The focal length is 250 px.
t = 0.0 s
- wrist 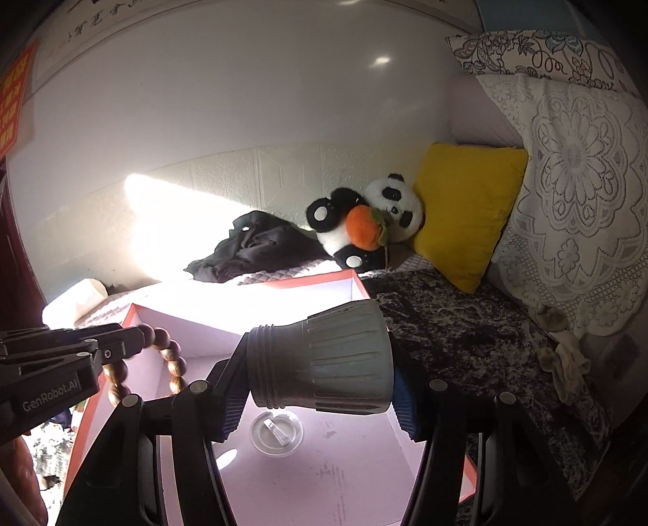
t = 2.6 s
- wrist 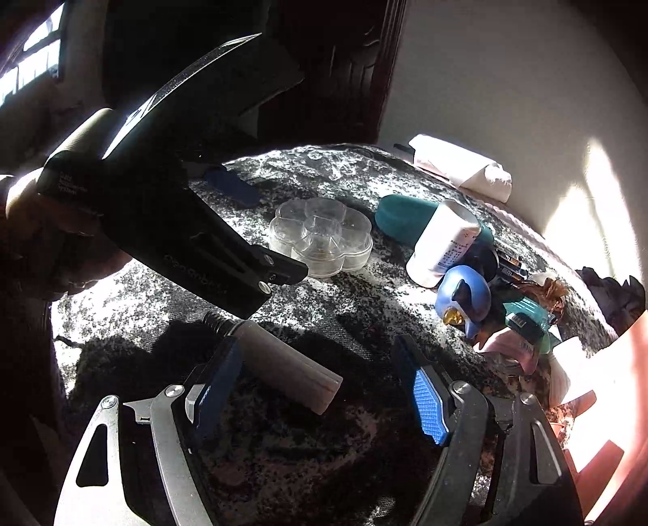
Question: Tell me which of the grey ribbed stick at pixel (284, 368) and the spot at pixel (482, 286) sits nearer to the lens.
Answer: Going with the grey ribbed stick at pixel (284, 368).

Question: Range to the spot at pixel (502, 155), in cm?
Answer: The depth is 48.3 cm.

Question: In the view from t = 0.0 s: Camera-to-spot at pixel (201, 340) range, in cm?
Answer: Close to 36.4 cm.

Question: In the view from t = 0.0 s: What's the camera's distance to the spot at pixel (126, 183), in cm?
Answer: 53.3 cm, roughly.

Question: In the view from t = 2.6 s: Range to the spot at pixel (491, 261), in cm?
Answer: Looks like 22.7 cm.

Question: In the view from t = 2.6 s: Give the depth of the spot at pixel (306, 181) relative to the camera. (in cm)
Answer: 34.8 cm from the camera.

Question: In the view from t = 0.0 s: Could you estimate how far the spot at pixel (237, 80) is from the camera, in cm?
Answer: It's about 49.0 cm away.

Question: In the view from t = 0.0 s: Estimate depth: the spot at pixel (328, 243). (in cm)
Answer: The camera is 64.5 cm from the spot at pixel (328, 243).

